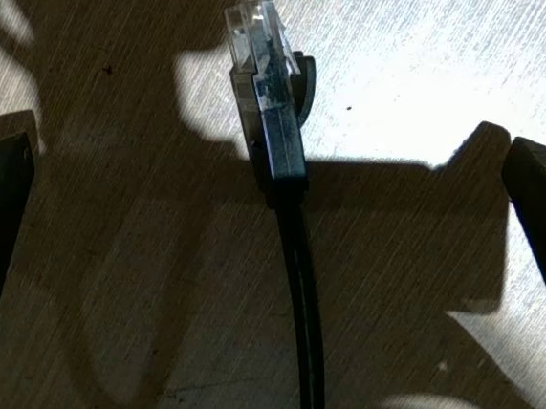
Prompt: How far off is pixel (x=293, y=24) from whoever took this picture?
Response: Approx. 129 millimetres.

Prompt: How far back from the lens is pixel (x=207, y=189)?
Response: Approx. 136 millimetres.

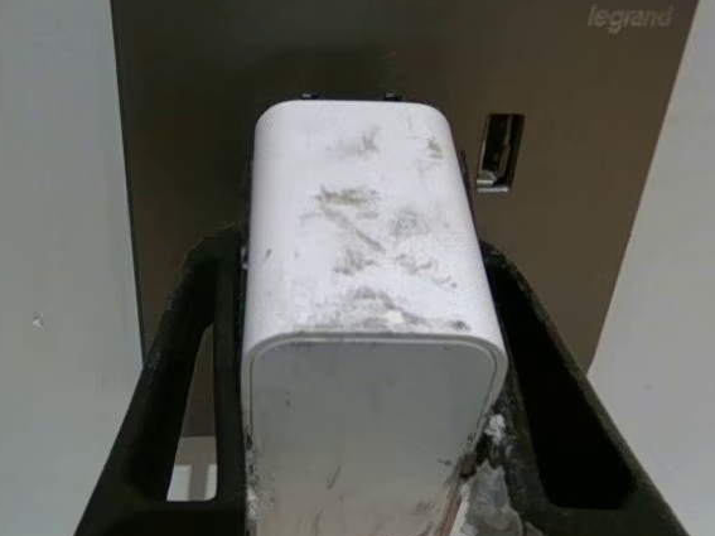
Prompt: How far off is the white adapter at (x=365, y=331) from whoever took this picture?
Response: Approx. 91 millimetres.

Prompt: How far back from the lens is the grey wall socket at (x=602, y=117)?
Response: Approx. 135 millimetres.

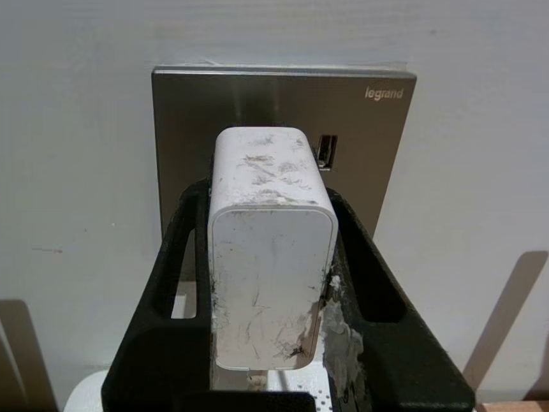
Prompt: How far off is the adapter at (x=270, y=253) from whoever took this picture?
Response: Approx. 99 millimetres.

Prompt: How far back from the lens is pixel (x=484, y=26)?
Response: Approx. 145 millimetres.

